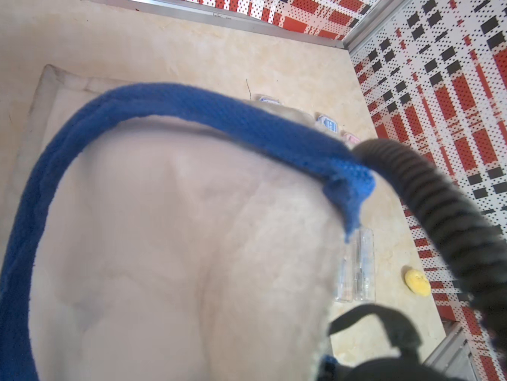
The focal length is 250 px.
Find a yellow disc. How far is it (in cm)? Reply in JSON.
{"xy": [416, 282], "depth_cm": 55.8}
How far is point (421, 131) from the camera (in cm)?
62.2
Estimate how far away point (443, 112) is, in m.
0.580
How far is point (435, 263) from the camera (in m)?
0.657
